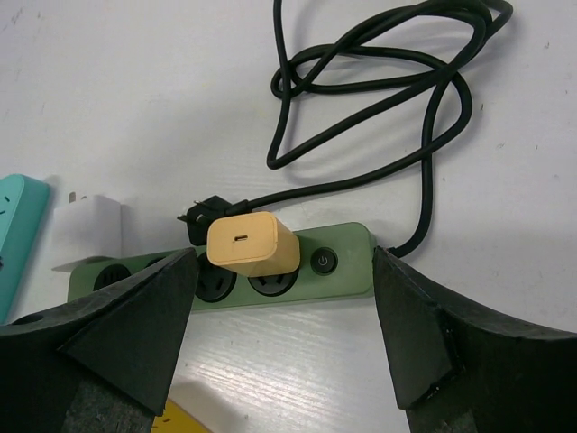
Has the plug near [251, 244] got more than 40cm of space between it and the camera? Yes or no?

No

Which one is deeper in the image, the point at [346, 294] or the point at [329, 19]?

The point at [329, 19]

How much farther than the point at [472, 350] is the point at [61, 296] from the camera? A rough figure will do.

26cm

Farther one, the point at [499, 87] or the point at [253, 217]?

The point at [499, 87]

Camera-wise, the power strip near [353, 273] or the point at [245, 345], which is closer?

The power strip near [353, 273]

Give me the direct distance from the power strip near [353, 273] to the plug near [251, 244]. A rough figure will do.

7cm

